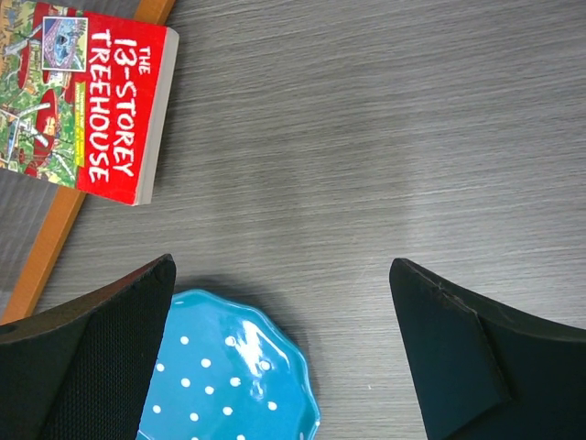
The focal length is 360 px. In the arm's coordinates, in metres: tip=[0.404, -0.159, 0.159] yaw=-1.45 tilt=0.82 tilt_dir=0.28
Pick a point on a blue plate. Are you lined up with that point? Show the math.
Blue plate: at (229, 385)
Going straight down, the gripper lands at: (317, 232)
Gap right in the picture ≈ -0.077 m
Gap up in the picture ≈ -0.135 m
Picture right, in the arm's axes = (cos(yaw), sin(yaw)) = (cos(-1.45), sin(-1.45)) = (0.121, -0.993)
Picture up, in the arm's axes = (-sin(yaw), cos(yaw)) = (0.993, 0.121)
Move = gap right × picture right + gap up × picture up = -0.077 × (0.121, -0.993) + (-0.135) × (0.993, 0.121) = (-0.143, 0.060) m
Goal = tip + move = (0.404, -0.159) + (-0.143, 0.060) = (0.261, -0.099) m
Distance to move = √((-0.143)² + 0.060²) = 0.155 m
Lined up (within 0.02 m)? 0.155 ≥ 0.02, so no
